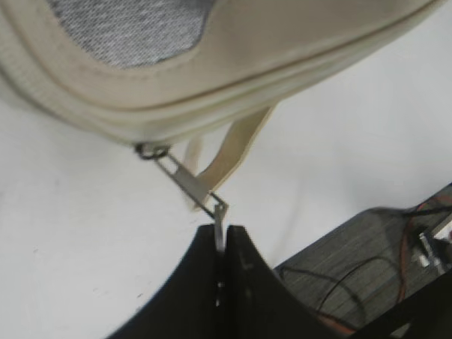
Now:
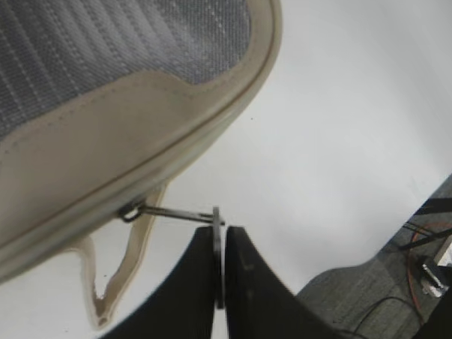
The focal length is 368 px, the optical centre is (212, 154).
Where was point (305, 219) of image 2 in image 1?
[370, 158]
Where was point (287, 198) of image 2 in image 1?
[359, 134]
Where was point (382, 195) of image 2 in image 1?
[446, 150]
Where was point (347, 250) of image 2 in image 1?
[401, 195]
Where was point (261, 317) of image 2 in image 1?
on the gripper
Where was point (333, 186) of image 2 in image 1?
[404, 132]
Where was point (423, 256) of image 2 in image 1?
[422, 226]
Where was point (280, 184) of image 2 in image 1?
[356, 119]
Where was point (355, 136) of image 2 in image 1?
[436, 88]
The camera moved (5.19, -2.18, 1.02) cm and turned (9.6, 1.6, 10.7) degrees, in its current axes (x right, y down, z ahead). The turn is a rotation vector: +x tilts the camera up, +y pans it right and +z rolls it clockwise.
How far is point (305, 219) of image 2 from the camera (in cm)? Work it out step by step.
Match in image 1: (370, 158)
Lens distortion: small
Without the rotation = (370, 158) rotated by (-9.6, -1.6, -10.7) degrees = (363, 191)
Shift in x = 363 - 305 = 58 px
Pixels from centre = 363 - 212 = 151 px
Depth = (focal length * move right - pixels from centre * move ahead) / shift = (368 * 5.19 - 151 * 1.02) / 58 = (1909.92 - 154.02) / 58 = 1755.9 / 58 = 30.3 cm
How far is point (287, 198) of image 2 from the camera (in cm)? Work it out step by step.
Match in image 1: (359, 134)
Lens distortion: small
Without the rotation = (359, 134) rotated by (-9.6, -1.6, -10.7) degrees = (347, 170)
Shift in x = 347 - 287 = 60 px
Pixels from centre = 347 - 212 = 135 px
Depth = (focal length * move right - pixels from centre * move ahead) / shift = (368 * 5.19 - 135 * 1.02) / 60 = (1909.92 - 137.7) / 60 = 1772.22 / 60 = 29.5 cm
